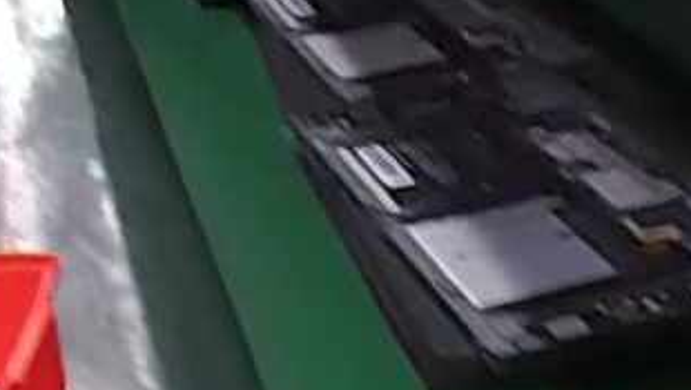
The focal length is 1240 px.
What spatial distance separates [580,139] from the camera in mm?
692

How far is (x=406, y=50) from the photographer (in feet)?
2.690

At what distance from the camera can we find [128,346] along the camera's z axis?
540mm

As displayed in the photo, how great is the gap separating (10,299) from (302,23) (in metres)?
0.419

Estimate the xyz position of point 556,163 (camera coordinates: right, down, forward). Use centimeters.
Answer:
(11.1, -1.6, 66.2)

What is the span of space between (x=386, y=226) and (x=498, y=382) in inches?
4.89

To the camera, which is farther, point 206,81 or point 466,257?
point 206,81

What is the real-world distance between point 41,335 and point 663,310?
26.2 cm

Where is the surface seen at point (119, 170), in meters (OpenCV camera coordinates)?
(-0.130, -0.014, 0.711)

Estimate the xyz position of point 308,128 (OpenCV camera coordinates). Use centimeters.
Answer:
(-2.1, -3.8, 70.5)

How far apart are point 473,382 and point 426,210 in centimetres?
12.2

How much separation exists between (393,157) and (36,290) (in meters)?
0.236

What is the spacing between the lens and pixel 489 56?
2.660 feet

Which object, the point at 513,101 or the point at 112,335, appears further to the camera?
the point at 513,101

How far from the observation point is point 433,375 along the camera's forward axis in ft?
1.736

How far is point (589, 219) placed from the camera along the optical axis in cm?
61.7

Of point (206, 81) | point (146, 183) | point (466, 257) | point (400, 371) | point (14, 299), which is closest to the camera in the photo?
point (14, 299)

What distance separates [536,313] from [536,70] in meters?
0.272

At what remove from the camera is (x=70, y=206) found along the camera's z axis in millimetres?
729

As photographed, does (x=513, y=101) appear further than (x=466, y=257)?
Yes

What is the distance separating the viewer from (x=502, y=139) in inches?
27.83

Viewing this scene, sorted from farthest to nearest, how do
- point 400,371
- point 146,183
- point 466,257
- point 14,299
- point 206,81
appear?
1. point 206,81
2. point 146,183
3. point 466,257
4. point 400,371
5. point 14,299

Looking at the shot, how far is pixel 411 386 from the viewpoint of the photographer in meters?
0.536
